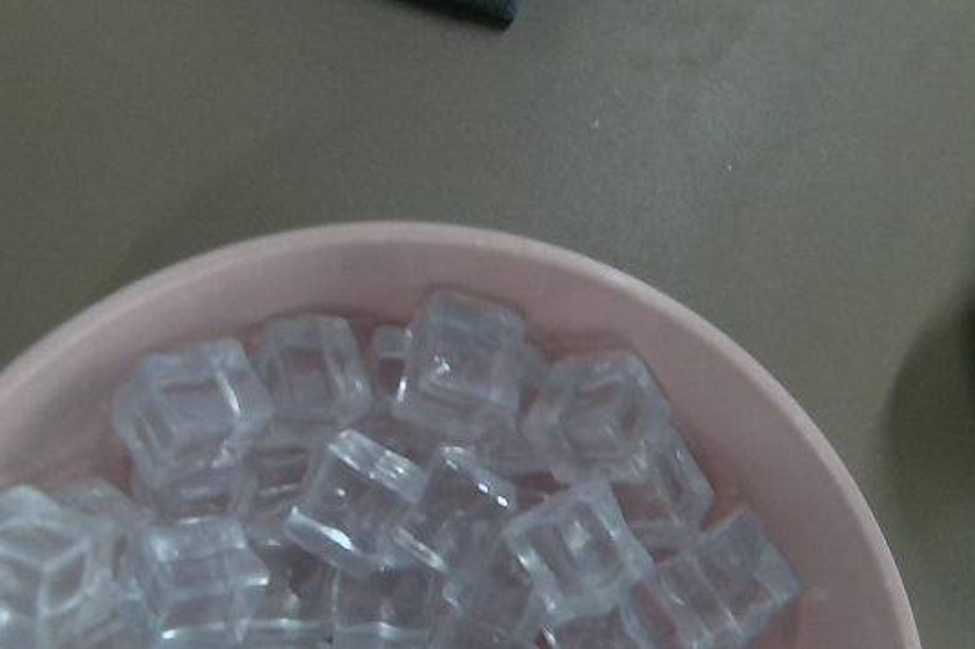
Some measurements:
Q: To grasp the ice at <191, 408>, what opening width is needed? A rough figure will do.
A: In reality, the ice at <191, 408> is 3 cm wide.
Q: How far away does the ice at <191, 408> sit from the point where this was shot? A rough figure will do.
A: The estimated depth of the ice at <191, 408> from the camera is 17 cm.
